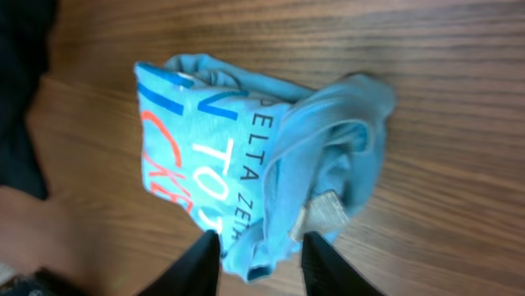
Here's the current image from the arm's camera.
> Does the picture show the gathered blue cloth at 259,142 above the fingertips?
Yes
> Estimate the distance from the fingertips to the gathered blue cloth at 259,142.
Approximately 0.108 m
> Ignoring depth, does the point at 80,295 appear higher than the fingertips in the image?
No
